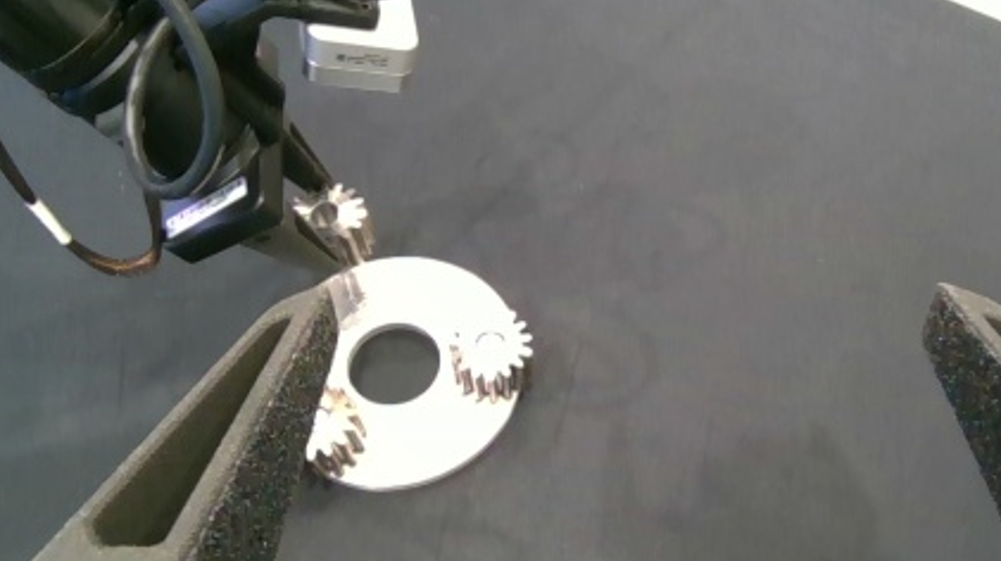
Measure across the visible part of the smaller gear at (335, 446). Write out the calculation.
Real size: about 4.2 cm
Opposite edges: (328, 476), (348, 396)
Apparent size = sqrt((348 - 328)^2 + (476 - 396)^2) = 82 px
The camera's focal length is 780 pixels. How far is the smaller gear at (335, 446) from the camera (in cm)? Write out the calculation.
Depth = focal length * real size / apparent size = 780 * 4.2 / 82 = 40.0 cm
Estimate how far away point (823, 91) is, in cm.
53.5
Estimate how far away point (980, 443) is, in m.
0.109
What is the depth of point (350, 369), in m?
0.419
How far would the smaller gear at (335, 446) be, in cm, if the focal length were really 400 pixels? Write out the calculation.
Depth = focal length * real size / apparent size = 400 * 4.2 / 82 = 20.5 cm
